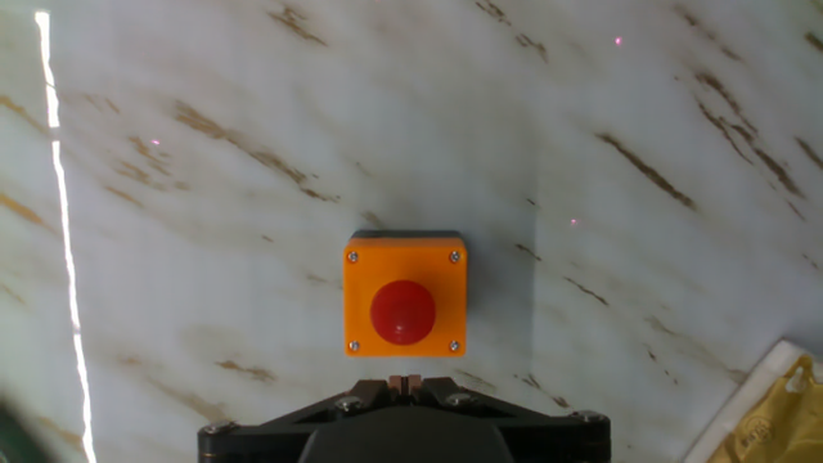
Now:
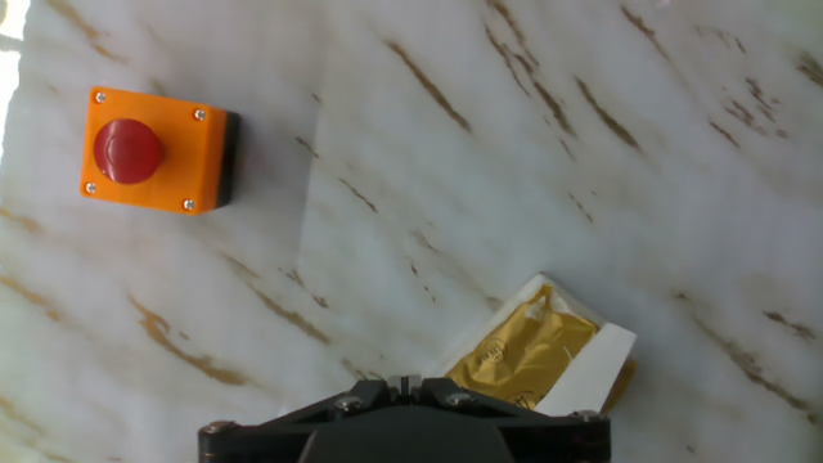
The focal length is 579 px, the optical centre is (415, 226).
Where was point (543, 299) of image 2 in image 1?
[800, 369]
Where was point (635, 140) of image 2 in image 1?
out of view
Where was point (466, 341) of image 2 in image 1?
[713, 417]
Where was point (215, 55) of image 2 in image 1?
[425, 178]
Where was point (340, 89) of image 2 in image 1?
[555, 190]
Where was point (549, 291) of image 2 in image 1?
[808, 362]
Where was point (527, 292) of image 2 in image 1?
[779, 363]
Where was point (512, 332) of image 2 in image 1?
[775, 408]
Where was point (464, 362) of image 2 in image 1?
[727, 444]
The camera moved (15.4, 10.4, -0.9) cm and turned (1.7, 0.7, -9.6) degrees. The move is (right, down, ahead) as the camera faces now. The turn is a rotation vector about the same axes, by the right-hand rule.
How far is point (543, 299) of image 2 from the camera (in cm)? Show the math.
In image 1: (800, 369)
Lens distortion: small
Without the rotation = (800, 369) rotated by (-1.7, -0.7, 9.6) degrees = (763, 448)
Shift in x = 763 - 543 = 220 px
Pixels from centre = 763 - 415 = 348 px
Depth = (focal length * move right - pixels from centre * move ahead) / shift = (579 * 15.4 - 348 * (-0.9)) / 220 = (8916.6 - (-313.2)) / 220 = 9229.8 / 220 = 42.0 cm
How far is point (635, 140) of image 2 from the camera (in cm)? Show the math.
In image 1: out of view, so can't triangulate
Depth ~ 43.2 cm
